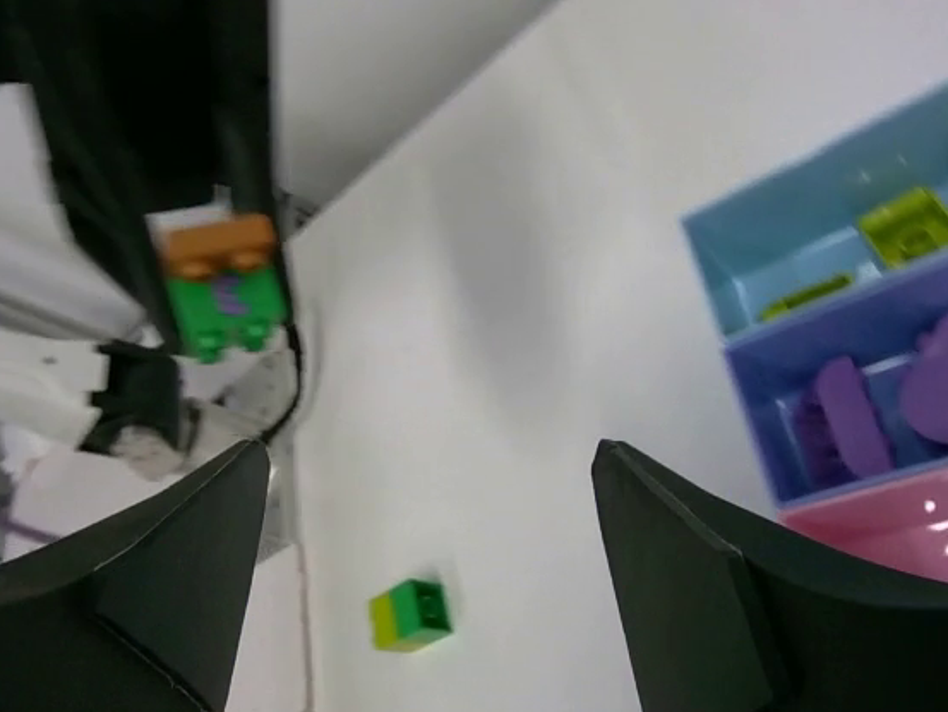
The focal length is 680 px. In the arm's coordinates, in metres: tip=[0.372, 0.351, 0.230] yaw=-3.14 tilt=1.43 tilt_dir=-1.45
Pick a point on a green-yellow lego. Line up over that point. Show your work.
Green-yellow lego: at (408, 616)
Going straight down, the gripper lands at: (759, 608)
Offset right in the picture ≈ -0.194 m
Offset up in the picture ≈ 0.016 m
Picture right, in the arm's axes = (cos(yaw), sin(yaw)) = (cos(-3.14), sin(-3.14)) = (-1.000, -0.002)
Picture up, in the arm's axes = (-sin(yaw), cos(yaw)) = (0.002, -1.000)
Move = offset right × picture right + offset up × picture up = -0.194 × (-1.000, -0.002) + 0.016 × (0.002, -1.000) = (0.194, -0.016) m
Goal = tip + move = (0.372, 0.351) + (0.194, -0.016) = (0.566, 0.335) m
Length of the move = √(0.194² + (-0.016)²) = 0.195 m
Already lined up (within 0.02 m)? 0.195 ≥ 0.02, so no
